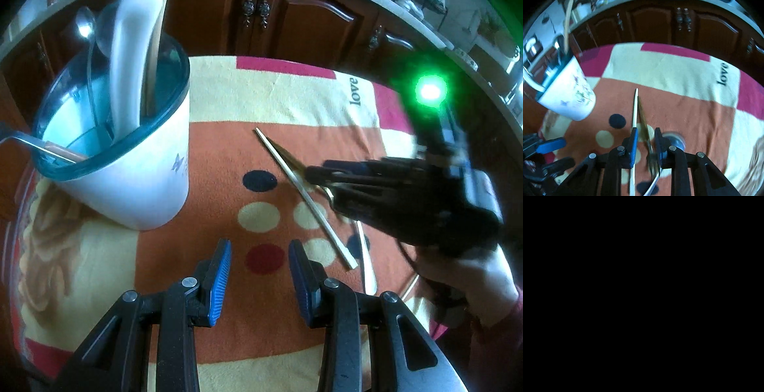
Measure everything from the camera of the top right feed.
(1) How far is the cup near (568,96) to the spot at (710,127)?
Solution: 24.6 cm
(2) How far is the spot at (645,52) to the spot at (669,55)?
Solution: 5.8 cm
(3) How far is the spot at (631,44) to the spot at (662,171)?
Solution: 28.5 cm
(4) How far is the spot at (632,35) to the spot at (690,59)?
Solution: 57.1 cm
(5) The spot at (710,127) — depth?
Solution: 12.8 cm
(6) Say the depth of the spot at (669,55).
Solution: 17.3 cm
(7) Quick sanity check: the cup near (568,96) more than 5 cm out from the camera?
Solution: yes
